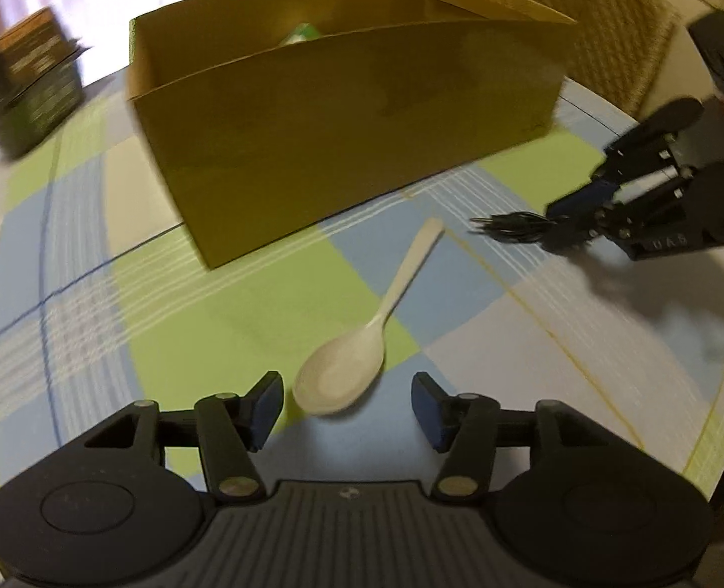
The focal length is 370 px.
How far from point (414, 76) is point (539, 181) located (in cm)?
15.2

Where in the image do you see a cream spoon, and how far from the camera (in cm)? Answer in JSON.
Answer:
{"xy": [363, 340], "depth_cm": 19.7}

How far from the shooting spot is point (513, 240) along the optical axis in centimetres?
24.0

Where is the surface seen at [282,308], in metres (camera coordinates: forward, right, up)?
(0.210, -0.045, -0.008)

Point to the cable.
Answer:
(513, 225)

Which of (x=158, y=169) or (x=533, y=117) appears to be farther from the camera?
(x=533, y=117)

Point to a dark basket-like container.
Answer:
(22,104)

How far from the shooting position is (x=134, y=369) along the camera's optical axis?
0.18 m

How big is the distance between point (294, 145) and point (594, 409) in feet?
0.72

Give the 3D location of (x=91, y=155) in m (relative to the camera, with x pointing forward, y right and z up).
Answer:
(0.304, -0.291, 0.150)

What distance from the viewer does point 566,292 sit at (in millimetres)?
216

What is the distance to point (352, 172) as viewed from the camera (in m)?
0.23

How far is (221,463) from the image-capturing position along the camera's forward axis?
0.07 meters

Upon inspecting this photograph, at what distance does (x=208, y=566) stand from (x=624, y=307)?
0.27m

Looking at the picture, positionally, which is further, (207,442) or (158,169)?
(158,169)

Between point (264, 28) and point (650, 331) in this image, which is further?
point (264, 28)

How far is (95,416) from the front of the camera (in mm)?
166

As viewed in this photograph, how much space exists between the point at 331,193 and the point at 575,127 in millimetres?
299

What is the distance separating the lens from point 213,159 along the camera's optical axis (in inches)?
6.46

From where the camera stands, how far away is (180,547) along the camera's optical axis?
42 millimetres
